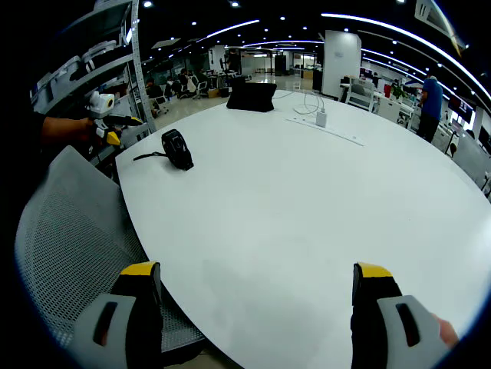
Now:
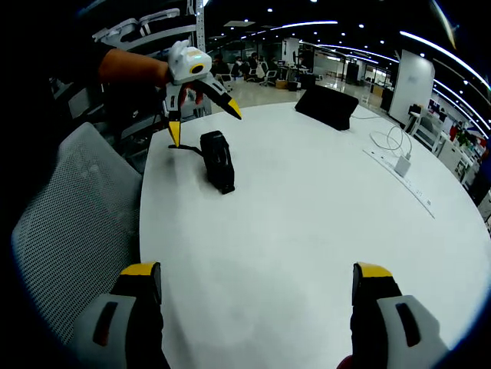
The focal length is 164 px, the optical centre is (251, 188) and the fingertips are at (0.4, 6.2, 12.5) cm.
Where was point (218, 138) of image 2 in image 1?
[174, 133]
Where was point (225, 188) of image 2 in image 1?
[187, 165]
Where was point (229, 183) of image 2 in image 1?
[188, 162]
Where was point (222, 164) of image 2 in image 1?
[181, 149]
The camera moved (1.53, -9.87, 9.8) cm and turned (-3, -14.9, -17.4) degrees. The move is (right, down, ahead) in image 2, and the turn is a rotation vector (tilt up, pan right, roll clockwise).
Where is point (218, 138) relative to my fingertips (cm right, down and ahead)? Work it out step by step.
Same point in image 1: (174, 133)
Lens distortion: too large to triangulate
Depth by eye: about 26.0 cm
Right of the camera: about -5.5 cm
Down from the camera: about -8.3 cm
Offset = (right, down, depth) - fingertips = (-5.5, -8.3, 26.0) - (0.4, 6.2, 12.5) = (-5.9, -14.5, 13.5) cm
Between the fingers? no
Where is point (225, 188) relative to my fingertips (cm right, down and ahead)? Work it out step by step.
Same point in image 1: (187, 165)
Lens distortion: too large to triangulate
Depth by eye: about 28.1 cm
Right of the camera = (x - centre x) * depth / focal length = (225 - 251) * 28.1 / 164 = -4.5 cm
Down from the camera = (y - centre y) * depth / focal length = (188 - 188) * 28.1 / 164 = 0.0 cm
Offset = (right, down, depth) - fingertips = (-4.5, 0.0, 28.1) - (0.4, 6.2, 12.5) = (-4.9, -6.2, 15.6) cm
Between the fingers? no
